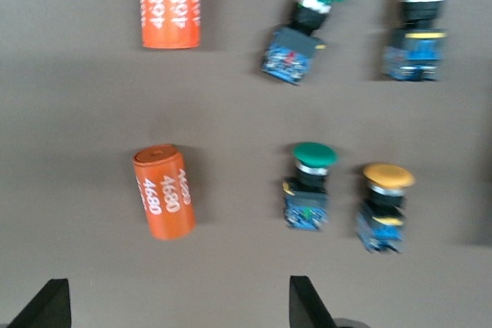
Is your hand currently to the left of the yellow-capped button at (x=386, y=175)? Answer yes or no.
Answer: Yes.
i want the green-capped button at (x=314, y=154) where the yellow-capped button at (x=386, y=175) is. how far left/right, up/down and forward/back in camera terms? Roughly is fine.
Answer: 7 cm right, 2 cm down and 0 cm forward.
